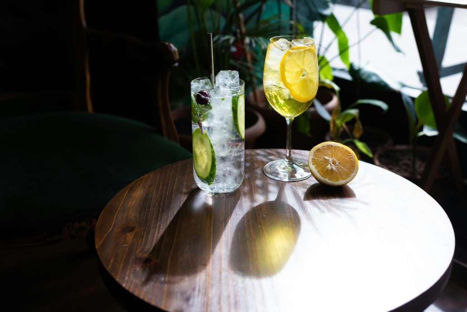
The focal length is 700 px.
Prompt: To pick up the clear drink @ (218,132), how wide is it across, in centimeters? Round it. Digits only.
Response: 7

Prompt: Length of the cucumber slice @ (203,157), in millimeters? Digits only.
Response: 74

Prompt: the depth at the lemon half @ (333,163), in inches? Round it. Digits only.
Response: 37

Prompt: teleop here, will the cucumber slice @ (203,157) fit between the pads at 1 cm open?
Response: No

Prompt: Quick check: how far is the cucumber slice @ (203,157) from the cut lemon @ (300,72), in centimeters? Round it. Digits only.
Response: 17

